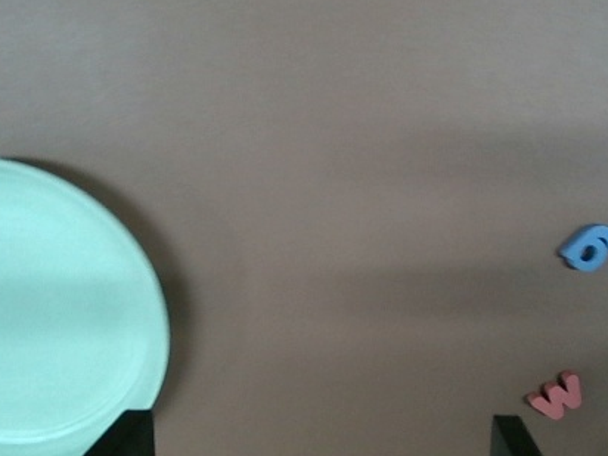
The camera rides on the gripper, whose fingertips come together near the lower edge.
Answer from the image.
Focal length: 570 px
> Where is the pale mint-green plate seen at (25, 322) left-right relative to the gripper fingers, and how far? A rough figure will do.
Left: 0.19 m.
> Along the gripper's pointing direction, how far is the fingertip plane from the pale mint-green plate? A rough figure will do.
0.18 m.
